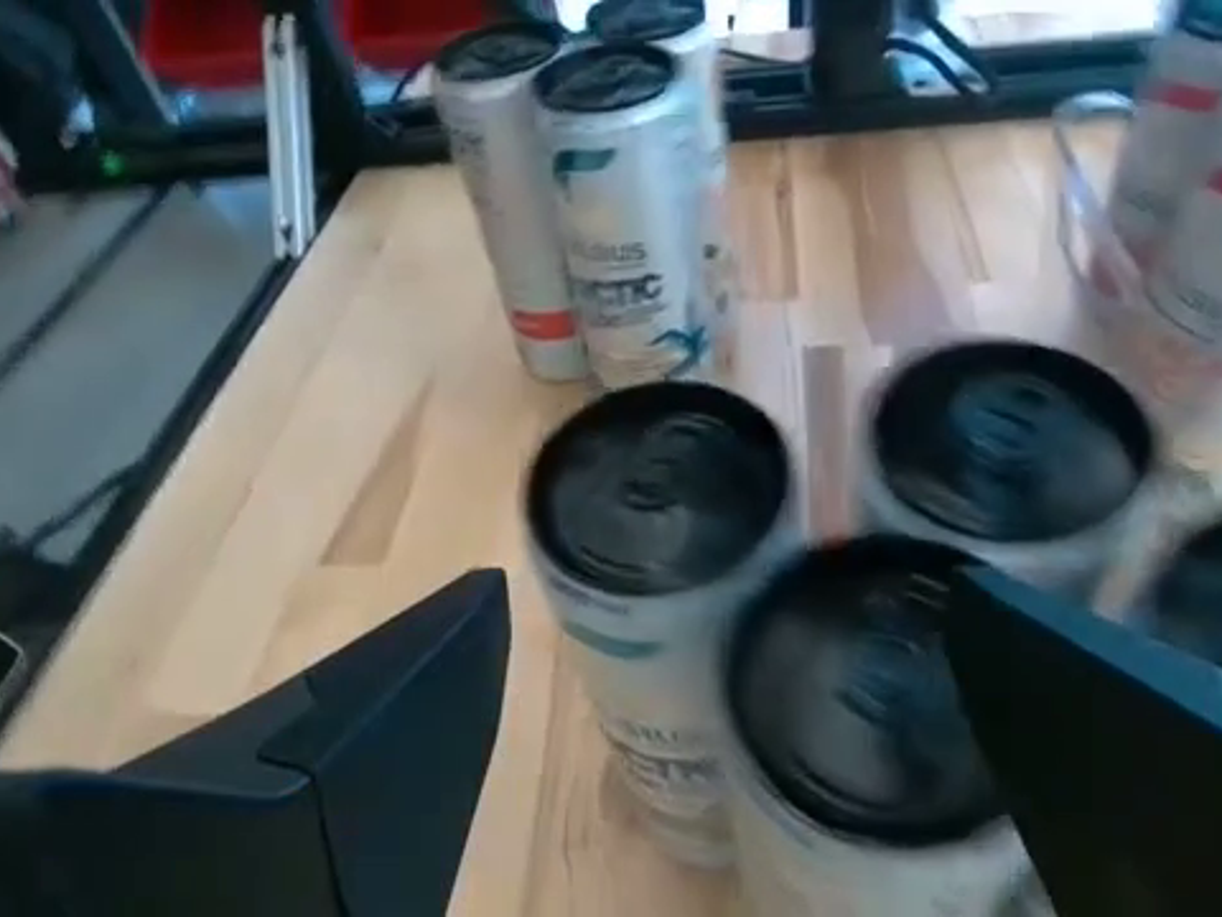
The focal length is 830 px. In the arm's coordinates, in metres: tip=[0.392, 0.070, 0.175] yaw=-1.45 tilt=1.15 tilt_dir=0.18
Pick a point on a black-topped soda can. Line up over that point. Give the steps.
Black-topped soda can: at (874, 829)
Where the gripper would land: (751, 708)
Error right in the image ≈ 0.016 m
Error up in the image ≈ -0.020 m
Image right, in the arm's axes = (cos(yaw), sin(yaw)) = (cos(-1.45), sin(-1.45)) = (0.121, -0.993)
Image up, in the arm's axes = (-sin(yaw), cos(yaw)) = (0.993, 0.121)
Move = error right * image right + error up * image up = 0.016 * (0.121, -0.993) + (-0.020) * (0.993, 0.121) = (-0.018, -0.018) m
New position = tip + move = (0.392, 0.070) + (-0.018, -0.018) = (0.374, 0.052) m
Distance to move = sqrt((-0.018)^2 + (-0.018)^2) = 0.025 m
Lined up already (within 0.02 m)? 0.025 >= 0.02, so no
